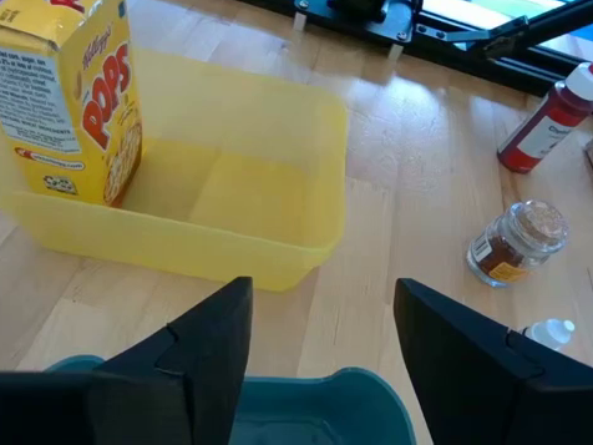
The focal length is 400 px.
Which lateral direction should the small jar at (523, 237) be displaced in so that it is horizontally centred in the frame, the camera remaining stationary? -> Left
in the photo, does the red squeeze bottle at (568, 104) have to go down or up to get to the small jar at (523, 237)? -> Down
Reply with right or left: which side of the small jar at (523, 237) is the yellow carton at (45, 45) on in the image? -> Left
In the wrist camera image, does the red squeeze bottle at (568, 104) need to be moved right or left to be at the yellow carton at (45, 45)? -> Left
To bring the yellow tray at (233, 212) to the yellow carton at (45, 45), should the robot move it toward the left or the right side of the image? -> Left
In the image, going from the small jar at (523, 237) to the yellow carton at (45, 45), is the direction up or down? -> Up
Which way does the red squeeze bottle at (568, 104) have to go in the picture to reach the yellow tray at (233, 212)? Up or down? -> Down
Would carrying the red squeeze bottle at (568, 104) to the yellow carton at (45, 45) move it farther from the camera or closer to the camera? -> Closer
